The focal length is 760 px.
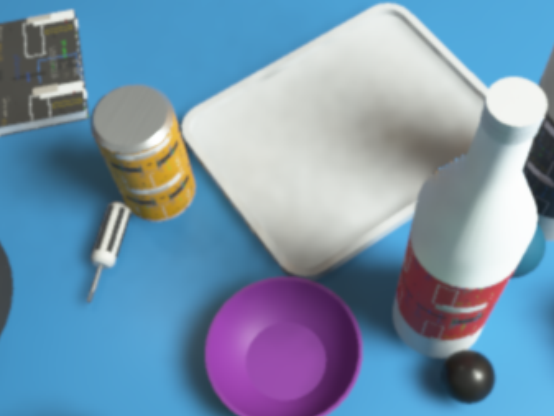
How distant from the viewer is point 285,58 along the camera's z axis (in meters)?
0.768

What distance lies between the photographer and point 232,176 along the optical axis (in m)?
0.716

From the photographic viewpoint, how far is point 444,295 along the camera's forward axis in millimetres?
511

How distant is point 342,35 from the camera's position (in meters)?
0.787

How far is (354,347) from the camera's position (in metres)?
0.605

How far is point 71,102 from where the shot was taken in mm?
753

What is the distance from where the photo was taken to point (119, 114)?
61.0 centimetres

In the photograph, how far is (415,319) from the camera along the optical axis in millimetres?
577
